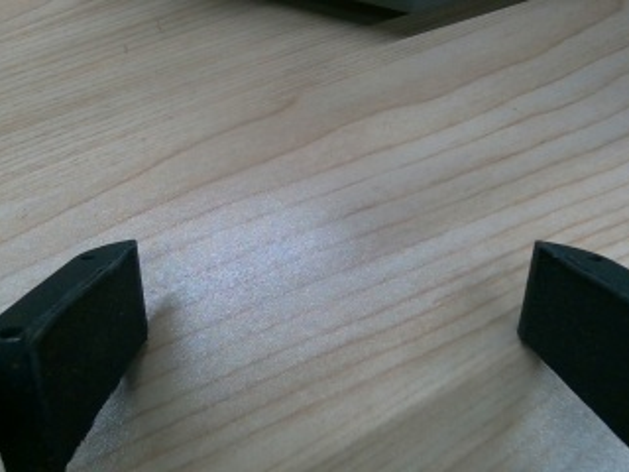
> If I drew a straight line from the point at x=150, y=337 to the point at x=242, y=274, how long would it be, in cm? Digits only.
3.6
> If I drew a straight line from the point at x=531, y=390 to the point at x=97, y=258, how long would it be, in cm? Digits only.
12.3
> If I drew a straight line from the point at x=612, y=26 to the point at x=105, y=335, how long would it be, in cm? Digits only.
24.3
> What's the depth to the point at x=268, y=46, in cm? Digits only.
18.1
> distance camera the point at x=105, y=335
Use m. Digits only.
0.079
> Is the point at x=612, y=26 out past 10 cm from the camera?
yes
